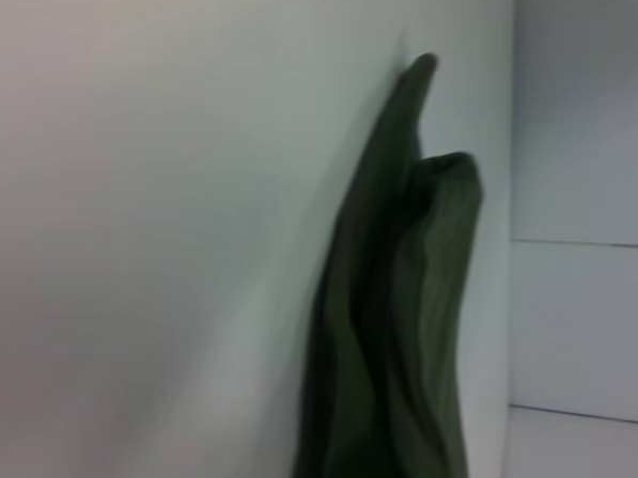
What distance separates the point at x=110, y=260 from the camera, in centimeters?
~11.3 cm
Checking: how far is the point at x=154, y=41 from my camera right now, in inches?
~4.8 in
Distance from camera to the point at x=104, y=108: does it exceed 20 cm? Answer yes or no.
no
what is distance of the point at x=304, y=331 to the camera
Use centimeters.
~20.5 cm
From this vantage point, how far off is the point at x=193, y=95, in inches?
~5.4 in
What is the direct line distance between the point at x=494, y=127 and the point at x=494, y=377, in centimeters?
~36.9 cm
